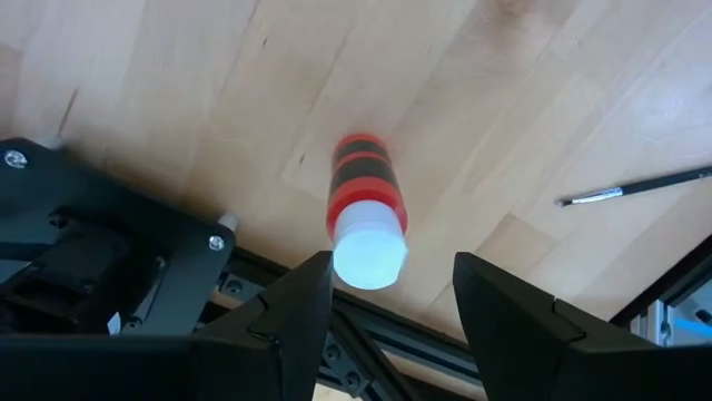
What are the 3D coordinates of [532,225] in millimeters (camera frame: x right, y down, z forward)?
(116, 14, 240)

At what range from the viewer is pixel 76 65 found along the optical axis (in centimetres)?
18.5

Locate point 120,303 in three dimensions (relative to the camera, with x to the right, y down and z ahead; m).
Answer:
(-0.122, 0.051, 0.183)

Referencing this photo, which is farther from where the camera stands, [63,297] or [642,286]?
[642,286]

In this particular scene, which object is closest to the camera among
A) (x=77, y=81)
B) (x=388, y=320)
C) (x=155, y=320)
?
(x=77, y=81)

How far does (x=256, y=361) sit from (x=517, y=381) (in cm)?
5.2

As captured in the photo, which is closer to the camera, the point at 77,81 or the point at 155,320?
the point at 77,81

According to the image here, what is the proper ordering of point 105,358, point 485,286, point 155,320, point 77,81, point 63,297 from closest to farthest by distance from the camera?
point 105,358
point 485,286
point 63,297
point 77,81
point 155,320

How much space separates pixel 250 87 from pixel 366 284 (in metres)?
0.127

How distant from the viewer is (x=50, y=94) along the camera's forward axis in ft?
0.626

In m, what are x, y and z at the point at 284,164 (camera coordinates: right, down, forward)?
(-0.045, -0.024, 0.214)

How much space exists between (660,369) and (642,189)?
237mm

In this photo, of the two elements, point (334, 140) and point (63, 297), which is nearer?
point (63, 297)

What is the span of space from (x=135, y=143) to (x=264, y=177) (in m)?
0.075

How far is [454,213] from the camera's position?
234mm

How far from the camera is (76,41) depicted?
180 millimetres

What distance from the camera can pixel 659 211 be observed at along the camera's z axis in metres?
0.239

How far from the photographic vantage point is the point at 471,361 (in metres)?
0.280

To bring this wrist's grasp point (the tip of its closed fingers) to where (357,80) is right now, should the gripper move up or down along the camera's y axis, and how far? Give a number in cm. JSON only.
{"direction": "up", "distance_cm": 8.5}

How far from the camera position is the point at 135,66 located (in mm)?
186

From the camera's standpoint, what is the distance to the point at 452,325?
280 millimetres

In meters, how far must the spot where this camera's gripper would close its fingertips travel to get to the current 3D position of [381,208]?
0.031

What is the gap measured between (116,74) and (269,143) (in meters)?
0.086

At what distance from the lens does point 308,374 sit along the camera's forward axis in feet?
0.258

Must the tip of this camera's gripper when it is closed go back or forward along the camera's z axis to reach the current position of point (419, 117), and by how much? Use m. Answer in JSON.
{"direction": "forward", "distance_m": 0.095}

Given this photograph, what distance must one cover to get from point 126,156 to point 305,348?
0.191m

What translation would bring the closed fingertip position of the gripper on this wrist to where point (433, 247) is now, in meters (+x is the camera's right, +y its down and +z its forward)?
(0.040, 0.011, 0.136)
